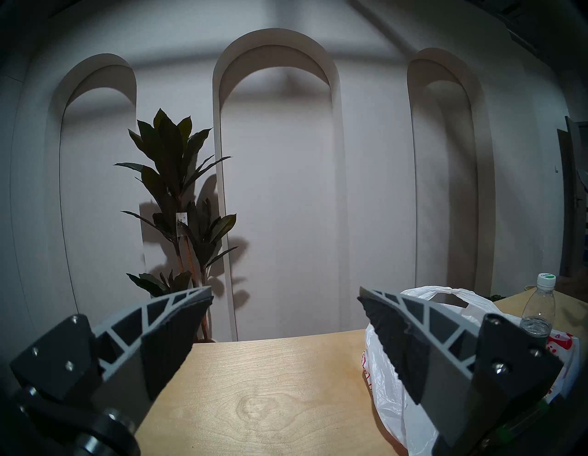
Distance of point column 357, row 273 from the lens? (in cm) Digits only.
147.3
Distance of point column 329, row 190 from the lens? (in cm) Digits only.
158.6
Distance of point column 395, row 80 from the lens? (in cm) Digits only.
138.2
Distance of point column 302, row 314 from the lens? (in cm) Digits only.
165.2
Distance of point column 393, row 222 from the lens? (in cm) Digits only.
146.5
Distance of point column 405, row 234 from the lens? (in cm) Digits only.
148.1
